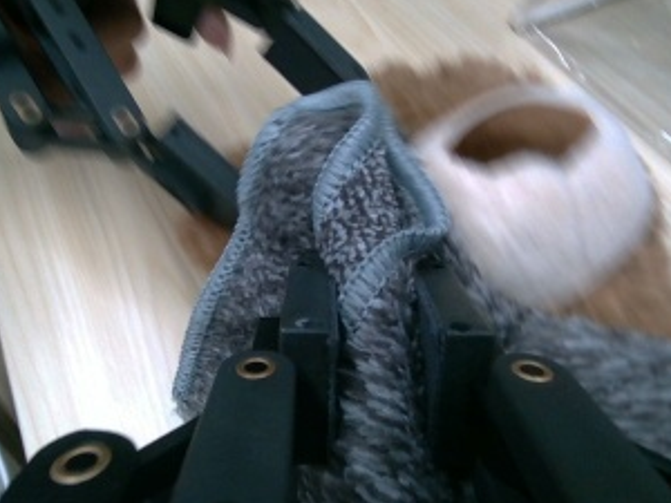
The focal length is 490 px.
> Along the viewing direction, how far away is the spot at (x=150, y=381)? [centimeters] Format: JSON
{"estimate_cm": 19.3}
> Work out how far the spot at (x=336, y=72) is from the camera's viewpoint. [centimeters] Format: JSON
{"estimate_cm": 15.7}
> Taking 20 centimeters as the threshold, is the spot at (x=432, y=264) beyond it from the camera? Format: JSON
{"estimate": false}
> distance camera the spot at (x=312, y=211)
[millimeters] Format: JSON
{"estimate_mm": 105}
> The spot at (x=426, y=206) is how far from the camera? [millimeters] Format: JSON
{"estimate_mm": 103}
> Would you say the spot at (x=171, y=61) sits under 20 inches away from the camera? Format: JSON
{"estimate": true}
